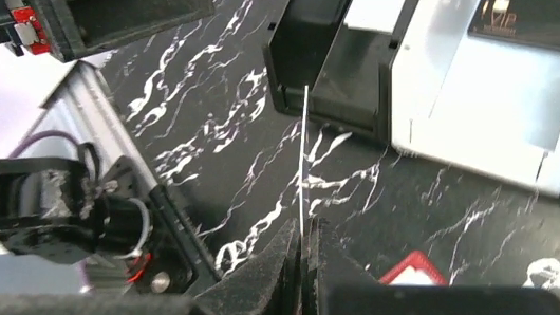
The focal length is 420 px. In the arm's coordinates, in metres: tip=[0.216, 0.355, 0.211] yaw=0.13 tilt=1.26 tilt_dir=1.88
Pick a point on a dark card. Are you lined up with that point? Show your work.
Dark card: at (538, 11)
Where the gripper would land if lowered straight down: (435, 273)
Error right in the picture ≈ 0.101 m
Error up in the picture ≈ 0.192 m
Picture right, in the arm's axes = (cos(yaw), sin(yaw)) = (cos(0.13), sin(0.13)) = (0.992, 0.130)
Picture up, in the arm's axes = (-sin(yaw), cos(yaw)) = (-0.130, 0.992)
Move = error right × picture right + error up × picture up = 0.101 × (0.992, 0.130) + 0.192 × (-0.130, 0.992) = (0.075, 0.204) m
New position = tip + move = (0.216, 0.355) + (0.075, 0.204) = (0.291, 0.559) m
Length of the move = √(0.075² + 0.204²) = 0.217 m
Lined up (within 0.02 m)? 0.217 ≥ 0.02, so no
